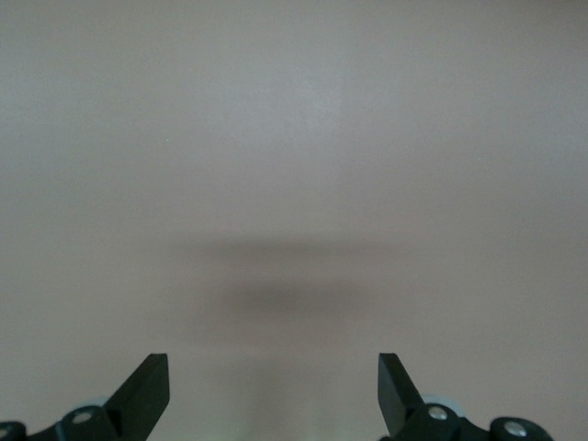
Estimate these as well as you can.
The actual distance between the point at 344,321 and the point at 533,125 is close to 42.6 cm.
Judging by eye, the point at 491,145 is 54.5 cm from the camera.
The distance of the point at 48,63 from the point at 15,178 is about 18.7 cm.
The point at 344,321 has a depth from the camera of 59.9 cm.
Seen from the camera, the point at 533,125 lies at a depth of 53.9 cm.
The point at 306,117 appears at a camera distance of 54.0 cm.
The point at 15,178 is at a depth of 56.2 cm.
Looking through the camera, the point at 52,210 is about 57.0 cm away.
